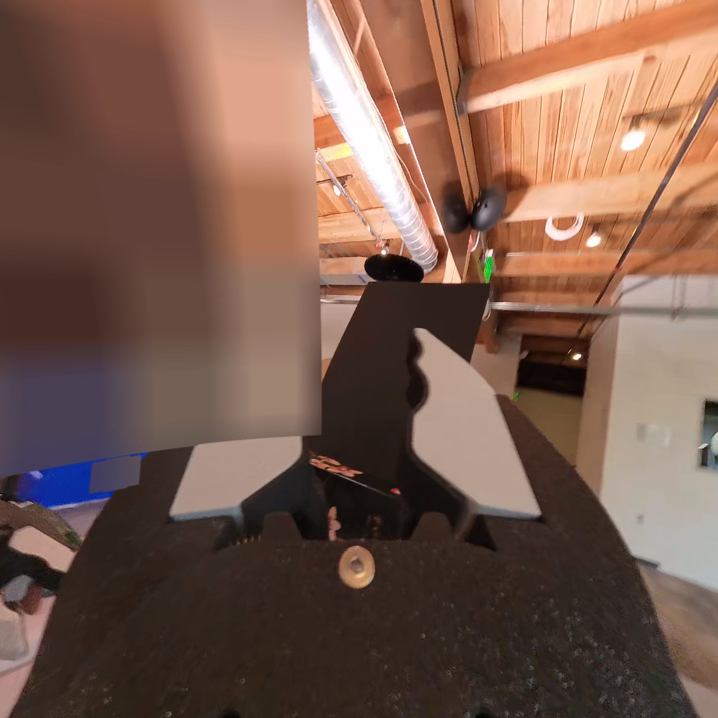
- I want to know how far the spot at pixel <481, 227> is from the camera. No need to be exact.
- About 2.9m.
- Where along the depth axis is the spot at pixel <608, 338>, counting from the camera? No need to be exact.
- About 4.4m.
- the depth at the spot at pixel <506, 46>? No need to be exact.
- About 2.0m.
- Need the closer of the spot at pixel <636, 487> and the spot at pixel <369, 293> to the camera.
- The spot at pixel <369, 293>.
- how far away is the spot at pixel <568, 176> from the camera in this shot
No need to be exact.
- About 2.8m.
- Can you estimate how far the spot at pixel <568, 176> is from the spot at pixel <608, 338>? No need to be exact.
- About 2.8m.
